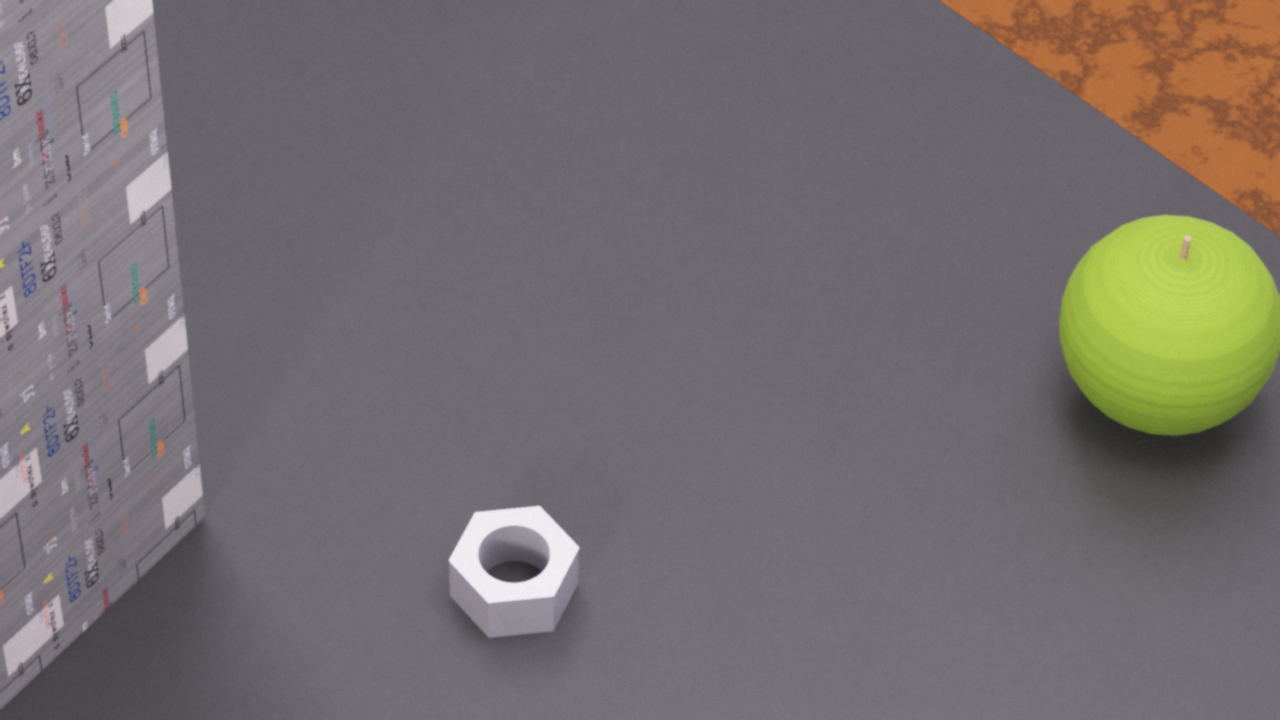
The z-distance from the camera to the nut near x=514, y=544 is 1.4 m.
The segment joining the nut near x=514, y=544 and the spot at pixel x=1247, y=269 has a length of 0.3 m.
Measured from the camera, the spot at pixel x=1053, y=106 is 1.5 m away.
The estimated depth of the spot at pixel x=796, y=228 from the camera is 1.5 m.
